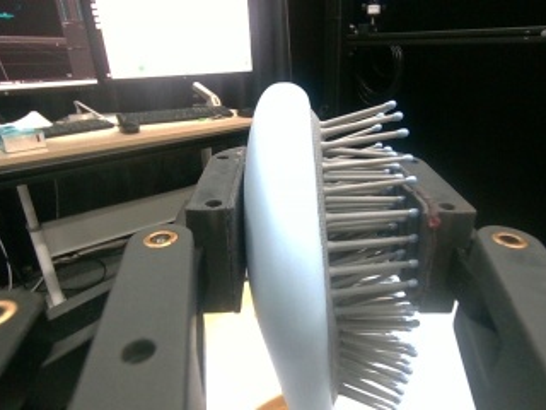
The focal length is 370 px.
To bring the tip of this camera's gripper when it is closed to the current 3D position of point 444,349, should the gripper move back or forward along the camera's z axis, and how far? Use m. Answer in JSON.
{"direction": "forward", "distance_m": 0.300}

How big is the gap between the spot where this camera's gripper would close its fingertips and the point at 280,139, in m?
0.02

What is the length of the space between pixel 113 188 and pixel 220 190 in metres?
1.78

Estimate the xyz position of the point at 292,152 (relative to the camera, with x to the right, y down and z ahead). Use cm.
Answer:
(0.5, -1.2, 8.6)

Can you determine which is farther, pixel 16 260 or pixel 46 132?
pixel 16 260

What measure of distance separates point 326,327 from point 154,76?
1.60 m

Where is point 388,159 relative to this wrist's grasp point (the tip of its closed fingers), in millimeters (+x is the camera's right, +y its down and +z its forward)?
(23, -9, 1)

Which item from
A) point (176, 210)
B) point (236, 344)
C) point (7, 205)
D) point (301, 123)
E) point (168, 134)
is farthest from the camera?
point (176, 210)

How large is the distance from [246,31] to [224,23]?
10.1 cm

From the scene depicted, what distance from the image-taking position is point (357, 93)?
1.50 metres

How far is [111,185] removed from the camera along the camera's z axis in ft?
5.64

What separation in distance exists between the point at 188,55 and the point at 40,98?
56.9 centimetres

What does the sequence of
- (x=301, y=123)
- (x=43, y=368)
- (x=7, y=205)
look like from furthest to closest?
(x=7, y=205) > (x=301, y=123) > (x=43, y=368)

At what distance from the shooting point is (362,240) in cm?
9.3

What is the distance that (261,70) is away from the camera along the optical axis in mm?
1742

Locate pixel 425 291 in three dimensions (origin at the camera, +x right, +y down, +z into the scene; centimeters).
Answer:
(3.6, 2.0, 8.6)

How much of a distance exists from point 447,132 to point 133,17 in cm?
120.5

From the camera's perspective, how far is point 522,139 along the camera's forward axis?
102.8cm

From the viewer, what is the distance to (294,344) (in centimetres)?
8.1

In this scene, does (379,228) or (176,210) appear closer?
(379,228)

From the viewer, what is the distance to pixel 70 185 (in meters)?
1.61

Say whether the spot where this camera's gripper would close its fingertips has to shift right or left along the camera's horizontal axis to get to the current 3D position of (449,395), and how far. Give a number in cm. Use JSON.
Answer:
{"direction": "right", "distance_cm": 16.3}

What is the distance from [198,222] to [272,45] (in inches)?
69.33

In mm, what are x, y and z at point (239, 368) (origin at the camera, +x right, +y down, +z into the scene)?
(-35, 176, 402)

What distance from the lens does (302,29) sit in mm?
1512

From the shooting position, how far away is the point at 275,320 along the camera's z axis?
0.08 meters

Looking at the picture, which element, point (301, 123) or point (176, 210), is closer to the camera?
point (301, 123)
